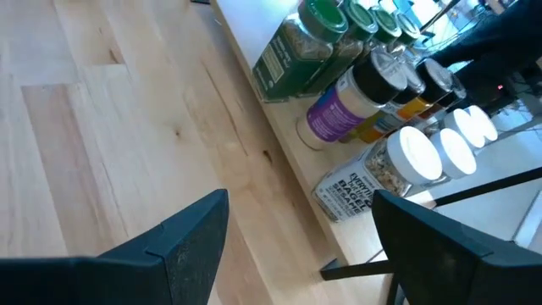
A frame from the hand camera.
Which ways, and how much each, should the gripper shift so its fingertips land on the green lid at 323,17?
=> 28 mm to the right / 82 mm up / 156 mm forward
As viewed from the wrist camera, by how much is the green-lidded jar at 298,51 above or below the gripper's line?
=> 55 mm up
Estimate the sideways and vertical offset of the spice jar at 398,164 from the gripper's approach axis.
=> 79 mm to the right / 23 mm down
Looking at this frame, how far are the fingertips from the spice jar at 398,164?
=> around 122 mm
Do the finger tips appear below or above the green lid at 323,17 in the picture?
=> below
